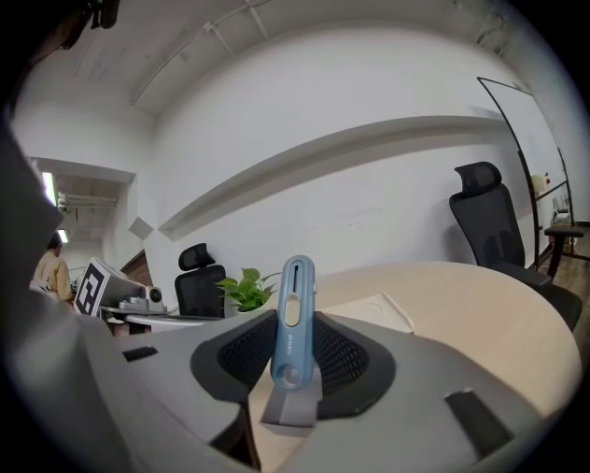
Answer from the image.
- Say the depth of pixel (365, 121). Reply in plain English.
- The camera depth at pixel (365, 121) is 57.6 cm.
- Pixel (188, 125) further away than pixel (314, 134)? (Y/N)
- Y.
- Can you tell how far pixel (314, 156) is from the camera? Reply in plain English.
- Looking through the camera, pixel (314, 156) is about 78.8 cm away.
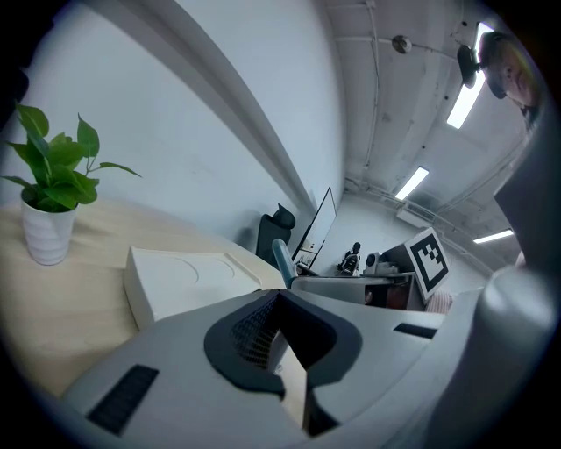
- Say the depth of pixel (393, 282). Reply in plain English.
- The camera depth at pixel (393, 282) is 10.5 cm.
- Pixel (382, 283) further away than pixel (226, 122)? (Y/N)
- N.
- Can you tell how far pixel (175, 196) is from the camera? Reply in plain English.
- Looking through the camera, pixel (175, 196) is about 58.6 cm away.
